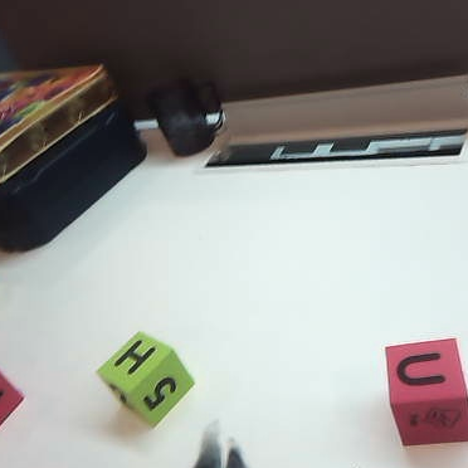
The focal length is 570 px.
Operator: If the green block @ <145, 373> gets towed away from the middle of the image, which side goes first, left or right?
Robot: left
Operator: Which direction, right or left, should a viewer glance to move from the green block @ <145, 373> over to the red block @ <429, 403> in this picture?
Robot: right
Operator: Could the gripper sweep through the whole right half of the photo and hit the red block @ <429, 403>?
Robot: yes
